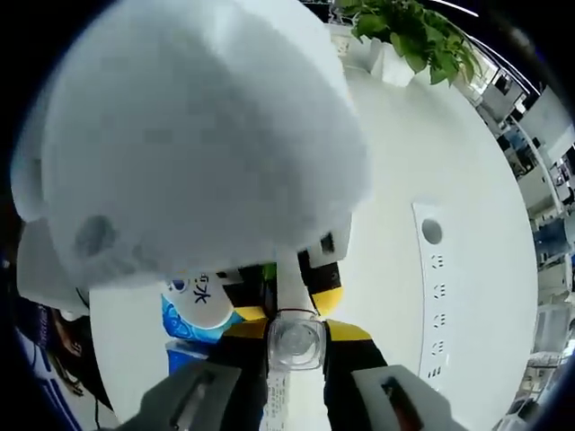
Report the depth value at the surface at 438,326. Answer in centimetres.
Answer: The camera is 18.2 centimetres from the surface at 438,326.
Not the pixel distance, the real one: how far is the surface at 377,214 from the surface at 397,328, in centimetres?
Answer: Somewhere around 14.8 centimetres.
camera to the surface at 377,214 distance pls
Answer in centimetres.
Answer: Around 22.9 centimetres.
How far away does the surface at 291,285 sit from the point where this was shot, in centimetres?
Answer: Somewhere near 20.0 centimetres.
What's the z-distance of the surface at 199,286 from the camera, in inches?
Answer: 5.2 inches, roughly.
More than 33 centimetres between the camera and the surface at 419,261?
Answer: no
